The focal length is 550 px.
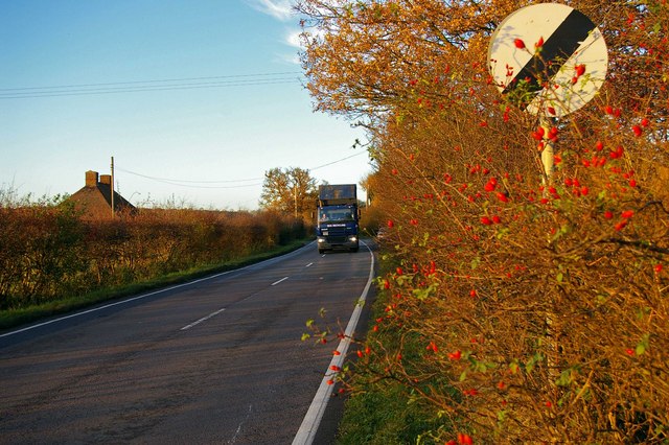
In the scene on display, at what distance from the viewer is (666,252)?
202 cm

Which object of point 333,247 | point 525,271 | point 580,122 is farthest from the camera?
point 333,247

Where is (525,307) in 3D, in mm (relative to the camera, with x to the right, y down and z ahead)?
(882, 394, 2533)

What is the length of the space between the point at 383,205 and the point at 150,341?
29.6 ft

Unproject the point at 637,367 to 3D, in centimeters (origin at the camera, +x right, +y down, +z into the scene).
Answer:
(127, 61, 229)

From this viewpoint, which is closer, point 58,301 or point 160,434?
point 160,434

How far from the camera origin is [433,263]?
11.6 ft

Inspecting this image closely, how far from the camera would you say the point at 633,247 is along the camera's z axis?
2.03m

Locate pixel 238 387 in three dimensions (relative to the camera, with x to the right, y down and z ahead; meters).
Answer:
(-1.12, 1.92, 6.39)

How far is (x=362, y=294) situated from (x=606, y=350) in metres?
11.6

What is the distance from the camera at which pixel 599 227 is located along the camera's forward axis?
2.11 metres

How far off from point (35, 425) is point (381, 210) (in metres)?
13.4

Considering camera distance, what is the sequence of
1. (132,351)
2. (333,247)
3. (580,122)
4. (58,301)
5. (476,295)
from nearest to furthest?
(476,295) → (580,122) → (132,351) → (58,301) → (333,247)

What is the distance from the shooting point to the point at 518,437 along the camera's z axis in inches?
111

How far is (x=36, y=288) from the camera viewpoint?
15.4 m

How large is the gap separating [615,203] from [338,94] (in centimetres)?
1018

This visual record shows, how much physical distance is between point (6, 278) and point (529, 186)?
15482 millimetres

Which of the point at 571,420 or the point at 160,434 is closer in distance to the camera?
the point at 571,420

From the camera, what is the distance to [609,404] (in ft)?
8.84

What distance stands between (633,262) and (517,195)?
80cm

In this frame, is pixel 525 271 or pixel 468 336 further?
pixel 468 336

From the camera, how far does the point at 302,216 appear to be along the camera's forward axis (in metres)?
78.9

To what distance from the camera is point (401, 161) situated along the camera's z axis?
8.01 meters
